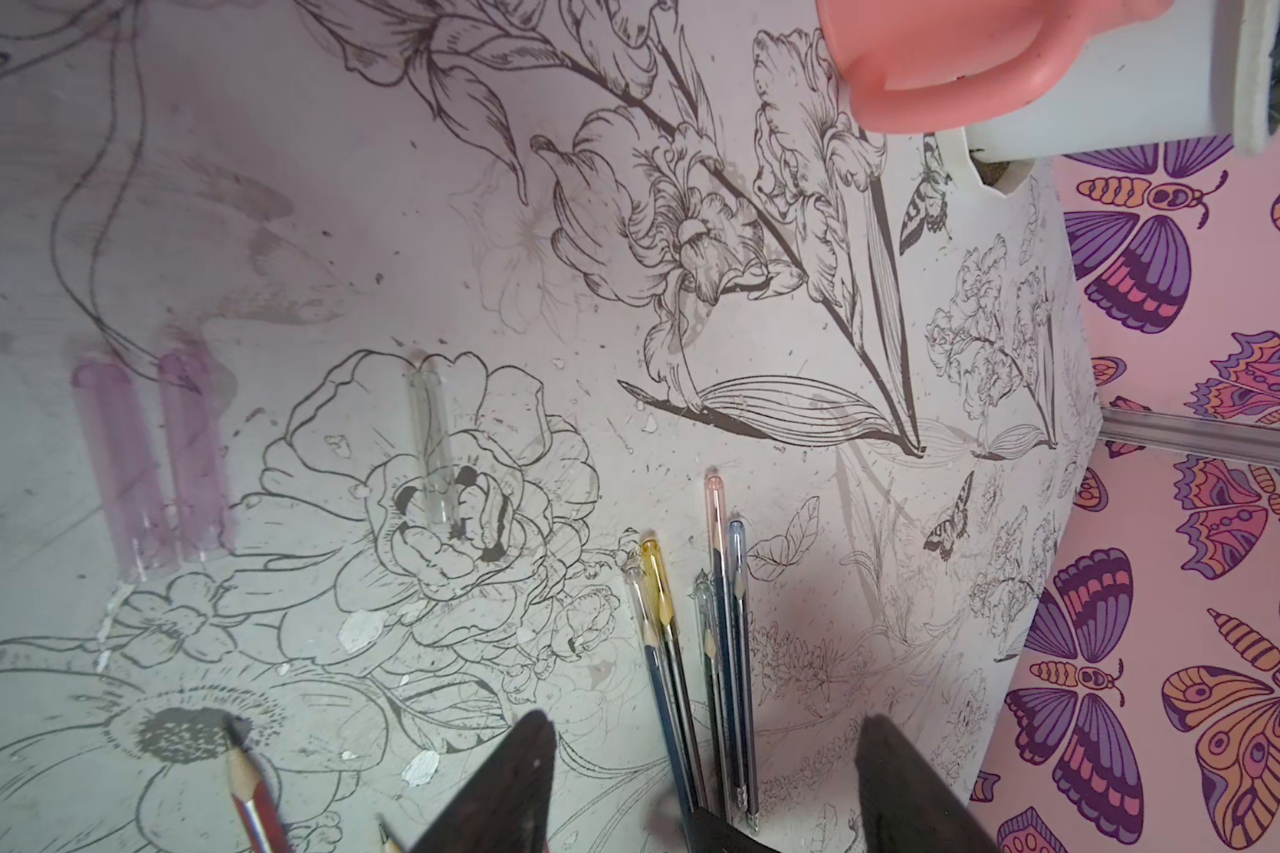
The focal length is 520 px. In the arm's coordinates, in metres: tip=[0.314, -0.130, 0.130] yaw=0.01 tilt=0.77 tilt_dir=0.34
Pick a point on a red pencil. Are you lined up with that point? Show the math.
Red pencil: at (247, 787)
Going straight down, the gripper lands at: (480, 539)
Gap right in the image: about -0.071 m
Gap up in the image: about -0.051 m
Image right, in the arm's axes = (cos(yaw), sin(yaw)) = (cos(0.01), sin(0.01)) = (1.000, 0.010)
Image up, in the arm's axes = (-sin(yaw), cos(yaw)) = (-0.010, 1.000)
Move = gap right * image right + gap up * image up = -0.071 * (1.000, 0.010) + (-0.051) * (-0.010, 1.000) = (-0.070, -0.052) m
New position = tip + move = (0.314, -0.130) + (-0.070, -0.052) = (0.244, -0.182) m
Length of the move = sqrt((-0.070)^2 + (-0.052)^2) = 0.087 m
Lined up (within 0.02 m)? 0.087 >= 0.02, so no
